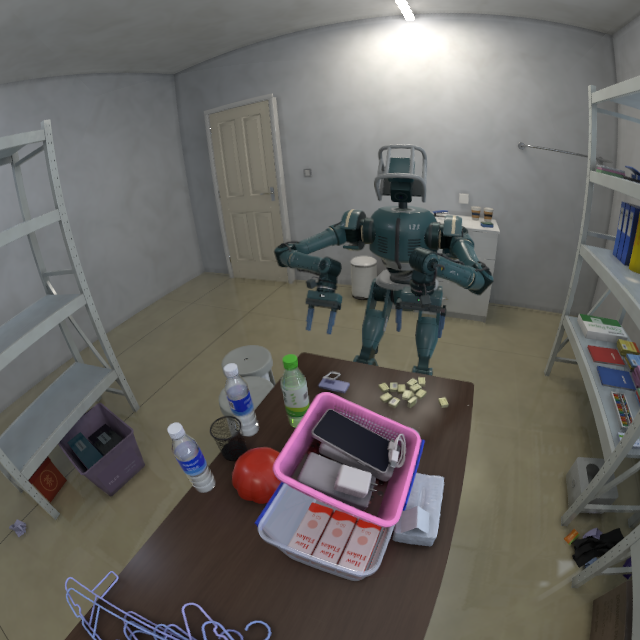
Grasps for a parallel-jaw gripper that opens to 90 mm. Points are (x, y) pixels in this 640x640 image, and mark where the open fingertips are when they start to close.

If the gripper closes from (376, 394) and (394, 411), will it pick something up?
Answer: Yes

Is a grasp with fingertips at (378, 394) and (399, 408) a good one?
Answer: Yes

